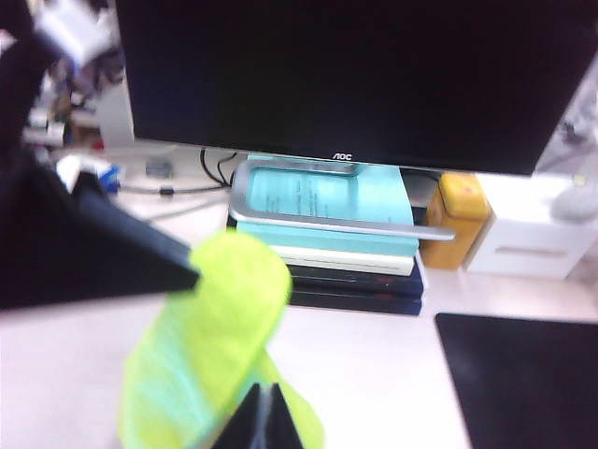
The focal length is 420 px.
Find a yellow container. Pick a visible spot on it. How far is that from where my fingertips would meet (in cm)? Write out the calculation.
Where the fingertips would meet: pixel (264, 388), depth ≈ 9.6 cm
Yellow container: pixel (460, 208), depth ≈ 61.5 cm
Ahead = object depth − fingertip depth = 61.5 − 9.6 = 51.9 cm
Right of the fingertips ≈ 23.4 cm
Down from the fingertips ≈ -5.9 cm
Straight-line distance = √(ahead² + right² + down²) = √(51.9² + 23.4² + (-5.9)²) = 57.2 cm
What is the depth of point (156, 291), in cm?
19.0
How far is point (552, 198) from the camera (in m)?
0.664
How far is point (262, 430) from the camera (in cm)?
8.5
